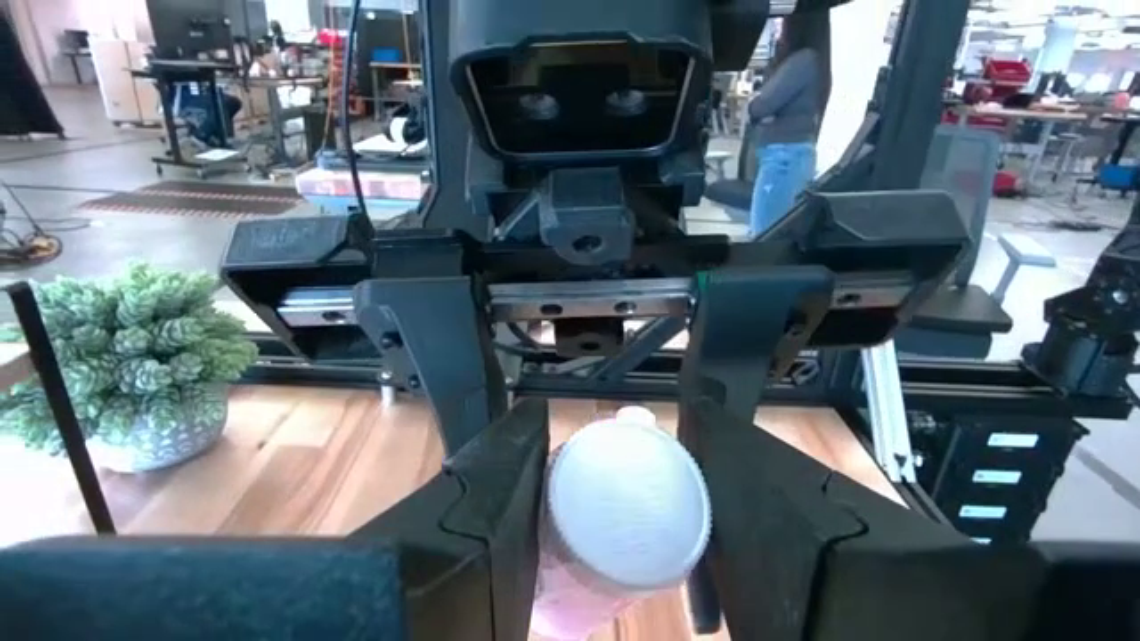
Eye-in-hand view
What's the range from the camera to the white cap at (627,492)? [cm] Round it. Tell me briefly.
9 cm or so.
To pick up the white cap at (627,492), how wide is it across? [cm] Round it. Tell me briefly.
My estimate is 3 cm.
